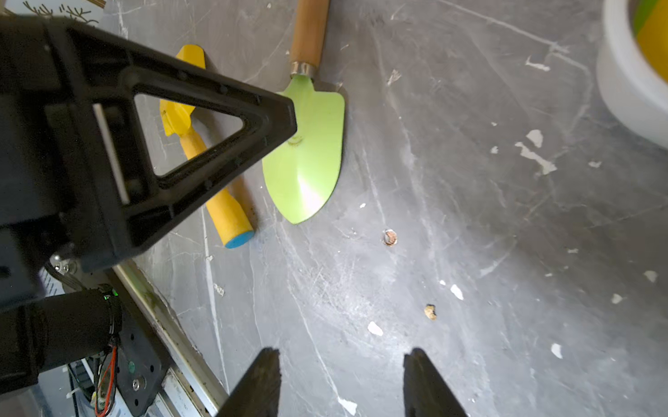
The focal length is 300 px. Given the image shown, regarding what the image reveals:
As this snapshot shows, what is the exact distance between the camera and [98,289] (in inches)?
13.24

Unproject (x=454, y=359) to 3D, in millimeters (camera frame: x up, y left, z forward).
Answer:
(-85, -73, 190)

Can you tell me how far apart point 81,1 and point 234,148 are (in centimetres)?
49.8

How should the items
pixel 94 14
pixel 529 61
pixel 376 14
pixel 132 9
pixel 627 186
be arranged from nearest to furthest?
1. pixel 627 186
2. pixel 529 61
3. pixel 376 14
4. pixel 132 9
5. pixel 94 14

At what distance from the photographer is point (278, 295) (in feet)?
0.823

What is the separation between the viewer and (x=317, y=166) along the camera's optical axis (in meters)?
0.228

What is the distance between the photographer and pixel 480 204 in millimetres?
184

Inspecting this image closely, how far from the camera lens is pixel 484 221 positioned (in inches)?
7.21

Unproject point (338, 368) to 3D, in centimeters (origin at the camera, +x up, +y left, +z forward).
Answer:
(-10.7, -0.4, 22.5)

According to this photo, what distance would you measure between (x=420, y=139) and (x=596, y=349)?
0.140 meters

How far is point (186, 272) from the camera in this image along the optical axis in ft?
0.991

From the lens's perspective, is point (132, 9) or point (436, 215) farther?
point (132, 9)

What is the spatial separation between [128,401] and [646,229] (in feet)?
1.415

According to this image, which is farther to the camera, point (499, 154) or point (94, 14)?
point (94, 14)

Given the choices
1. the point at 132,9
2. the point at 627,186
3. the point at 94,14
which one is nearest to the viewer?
the point at 627,186

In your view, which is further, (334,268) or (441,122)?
(334,268)

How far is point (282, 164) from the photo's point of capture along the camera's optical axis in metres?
0.238

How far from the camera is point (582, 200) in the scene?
16.2 centimetres

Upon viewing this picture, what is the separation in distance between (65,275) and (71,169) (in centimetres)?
40.5

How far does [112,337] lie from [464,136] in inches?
14.87

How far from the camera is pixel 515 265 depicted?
176 millimetres

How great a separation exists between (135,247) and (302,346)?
6.81 inches

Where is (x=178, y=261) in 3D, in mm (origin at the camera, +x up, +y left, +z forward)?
(-49, 155, 308)
